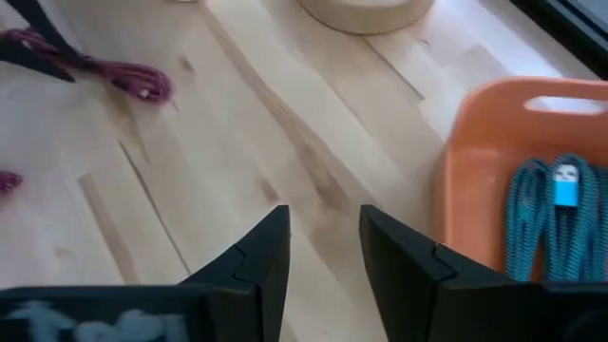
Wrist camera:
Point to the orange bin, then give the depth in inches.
(494,161), 9 inches

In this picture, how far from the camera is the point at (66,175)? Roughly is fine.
approx. 10 inches

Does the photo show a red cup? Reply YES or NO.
NO

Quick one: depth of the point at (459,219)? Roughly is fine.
approx. 9 inches

